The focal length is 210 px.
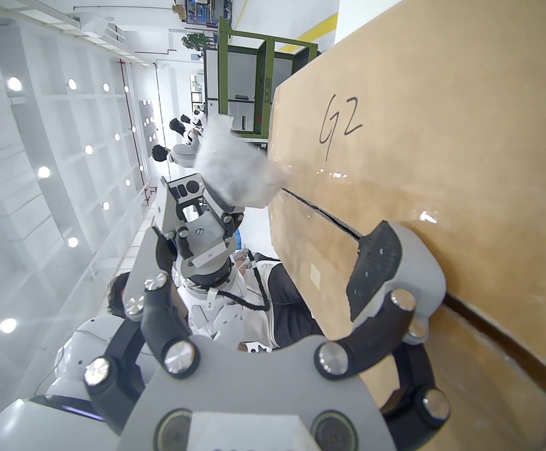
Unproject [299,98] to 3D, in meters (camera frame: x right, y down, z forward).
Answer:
(0.037, -0.124, 0.205)

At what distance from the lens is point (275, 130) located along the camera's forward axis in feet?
0.877

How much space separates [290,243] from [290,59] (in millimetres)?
1886

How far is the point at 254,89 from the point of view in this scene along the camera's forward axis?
1719 millimetres

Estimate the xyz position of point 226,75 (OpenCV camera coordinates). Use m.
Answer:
(-0.261, -1.021, 1.408)

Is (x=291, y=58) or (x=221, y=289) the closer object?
(x=221, y=289)

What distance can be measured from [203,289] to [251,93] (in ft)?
6.233

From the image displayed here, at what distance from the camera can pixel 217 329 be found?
320 millimetres

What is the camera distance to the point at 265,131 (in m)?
1.610

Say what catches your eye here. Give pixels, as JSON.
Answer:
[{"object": "box", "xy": [427, 127]}]

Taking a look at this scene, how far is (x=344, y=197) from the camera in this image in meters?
0.150

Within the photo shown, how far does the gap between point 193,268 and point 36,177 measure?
5.415 meters

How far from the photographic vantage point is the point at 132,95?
5.662 meters

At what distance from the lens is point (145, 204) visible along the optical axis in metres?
6.536

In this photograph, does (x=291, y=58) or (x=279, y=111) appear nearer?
(x=279, y=111)

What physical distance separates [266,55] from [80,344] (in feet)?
5.545

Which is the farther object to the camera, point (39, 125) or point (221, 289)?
point (39, 125)

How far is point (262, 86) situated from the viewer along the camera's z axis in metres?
1.497
